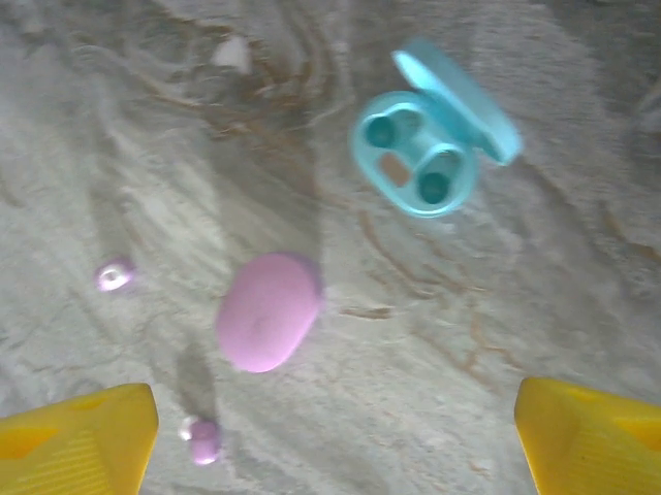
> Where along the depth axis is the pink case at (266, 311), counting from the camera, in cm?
18
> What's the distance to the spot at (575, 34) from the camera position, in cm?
17
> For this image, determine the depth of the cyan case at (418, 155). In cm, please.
17
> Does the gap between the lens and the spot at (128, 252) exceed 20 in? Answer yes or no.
no
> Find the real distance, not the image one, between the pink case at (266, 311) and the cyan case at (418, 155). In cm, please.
10
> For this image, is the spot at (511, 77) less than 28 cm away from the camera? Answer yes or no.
yes
